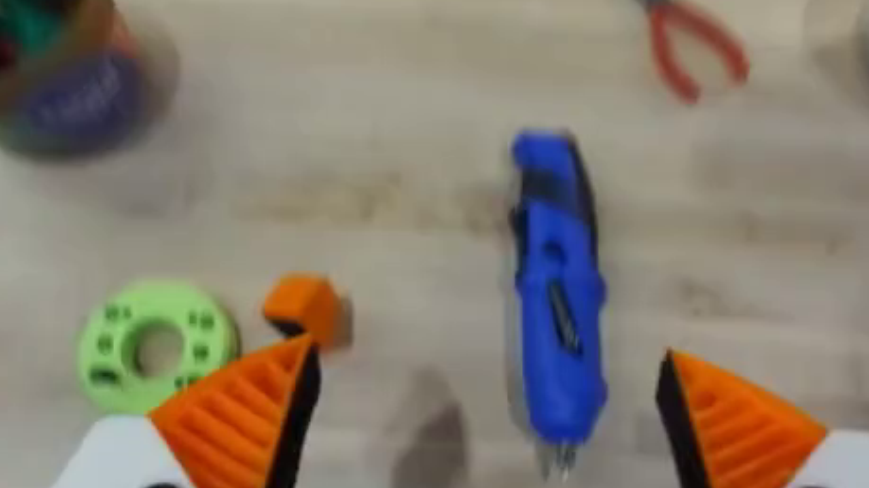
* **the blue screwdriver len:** 20.6 centimeters
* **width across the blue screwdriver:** 4.9 centimeters
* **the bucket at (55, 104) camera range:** 40.9 centimeters
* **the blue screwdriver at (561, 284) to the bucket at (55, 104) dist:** 31.7 centimeters
